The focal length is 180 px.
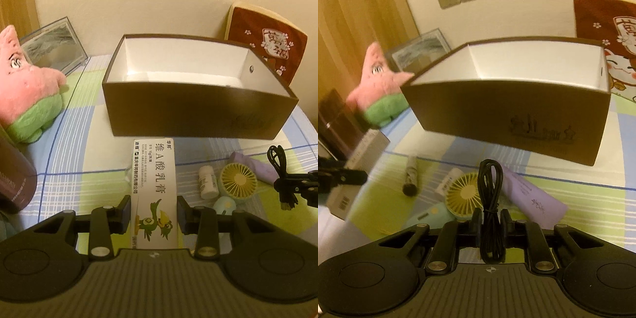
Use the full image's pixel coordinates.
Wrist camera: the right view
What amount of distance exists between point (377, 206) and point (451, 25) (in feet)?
2.047

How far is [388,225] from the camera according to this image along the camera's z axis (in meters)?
0.256

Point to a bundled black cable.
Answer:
(489, 185)

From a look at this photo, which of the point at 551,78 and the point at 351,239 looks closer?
the point at 351,239

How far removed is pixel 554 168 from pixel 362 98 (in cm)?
47.5

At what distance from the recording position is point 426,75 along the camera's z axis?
1.169ft

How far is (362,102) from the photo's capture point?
40.2 cm

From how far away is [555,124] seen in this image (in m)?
0.204

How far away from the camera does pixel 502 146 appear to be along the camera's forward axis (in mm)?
294

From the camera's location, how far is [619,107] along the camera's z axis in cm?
27.8

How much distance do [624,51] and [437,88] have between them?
364 millimetres

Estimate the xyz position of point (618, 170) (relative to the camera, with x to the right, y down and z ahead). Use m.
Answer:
(0.198, 0.014, 0.202)

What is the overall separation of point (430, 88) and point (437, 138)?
0.377 feet

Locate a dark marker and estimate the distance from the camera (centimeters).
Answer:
(410, 178), 28.0 centimeters

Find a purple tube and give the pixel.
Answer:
(530, 195)

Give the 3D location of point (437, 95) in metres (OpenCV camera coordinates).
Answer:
(-0.062, -0.100, 0.274)

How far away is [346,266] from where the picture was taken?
0.151 ft

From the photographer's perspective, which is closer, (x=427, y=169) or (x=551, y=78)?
(x=427, y=169)

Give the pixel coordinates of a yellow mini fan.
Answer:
[464, 195]

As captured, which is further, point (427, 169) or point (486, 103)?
point (427, 169)

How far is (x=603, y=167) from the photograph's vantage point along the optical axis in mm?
214

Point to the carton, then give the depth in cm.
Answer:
(358, 166), 19.7 cm
